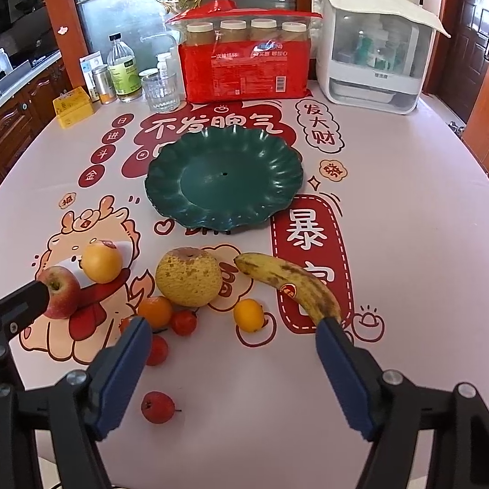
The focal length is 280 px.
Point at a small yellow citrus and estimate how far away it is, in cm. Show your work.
Pixel: (249, 316)
Edge pixels: (243, 299), (254, 332)
Apparent span = sqrt((254 - 243)**2 + (332 - 299)**2) = 35 px
Real span ~ 3.6 cm
Distance from the camera = focal length * real span / apparent span = 280 * 3.6 / 35 = 28.8 cm
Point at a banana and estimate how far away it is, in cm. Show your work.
Pixel: (272, 270)
Edge pixels: (248, 252), (341, 319)
Apparent span = sqrt((341 - 248)**2 + (319 - 252)**2) = 115 px
Real span ~ 12.8 cm
Distance from the camera = focal length * real span / apparent span = 280 * 12.8 / 115 = 31.2 cm
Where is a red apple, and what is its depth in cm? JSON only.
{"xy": [62, 285], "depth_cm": 28.7}
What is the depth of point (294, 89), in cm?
56.9
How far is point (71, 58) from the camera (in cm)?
58.8
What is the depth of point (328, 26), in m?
0.43
